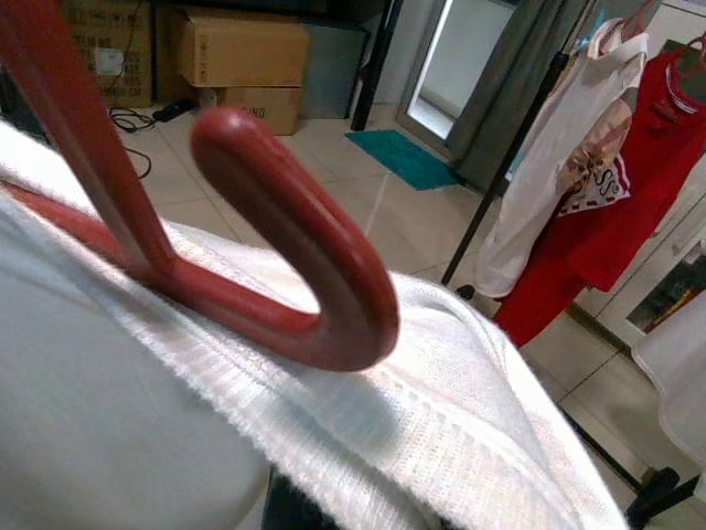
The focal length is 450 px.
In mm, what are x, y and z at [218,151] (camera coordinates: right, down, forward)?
(-20, -16, 65)

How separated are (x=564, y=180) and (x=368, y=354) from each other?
77.6cm

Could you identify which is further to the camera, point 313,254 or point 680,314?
point 680,314

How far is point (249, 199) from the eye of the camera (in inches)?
2.74

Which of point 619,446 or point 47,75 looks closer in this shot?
point 47,75

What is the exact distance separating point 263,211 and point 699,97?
0.833 metres

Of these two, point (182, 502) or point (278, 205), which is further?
point (182, 502)

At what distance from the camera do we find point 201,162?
0.225 ft

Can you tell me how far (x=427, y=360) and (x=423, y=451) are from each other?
24 mm

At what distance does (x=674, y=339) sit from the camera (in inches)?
32.93

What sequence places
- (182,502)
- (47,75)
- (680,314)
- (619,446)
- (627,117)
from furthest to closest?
(619,446), (680,314), (627,117), (182,502), (47,75)

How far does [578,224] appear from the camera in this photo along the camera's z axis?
801mm

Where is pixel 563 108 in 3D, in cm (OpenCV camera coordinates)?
(39.6, -28.5, 83.8)

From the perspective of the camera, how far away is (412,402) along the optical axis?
78 mm

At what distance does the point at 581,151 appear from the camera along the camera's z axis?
0.710 meters

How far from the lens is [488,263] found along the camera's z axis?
967mm

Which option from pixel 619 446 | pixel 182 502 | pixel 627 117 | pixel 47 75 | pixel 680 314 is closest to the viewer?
pixel 47 75

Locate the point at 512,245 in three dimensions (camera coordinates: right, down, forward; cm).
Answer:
(32.4, -2.8, 90.6)

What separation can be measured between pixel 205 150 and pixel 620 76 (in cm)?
83.3

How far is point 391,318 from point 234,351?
27mm

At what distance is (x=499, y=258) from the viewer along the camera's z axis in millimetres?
938

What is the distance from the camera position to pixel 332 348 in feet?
0.255

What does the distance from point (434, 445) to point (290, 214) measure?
0.146 feet
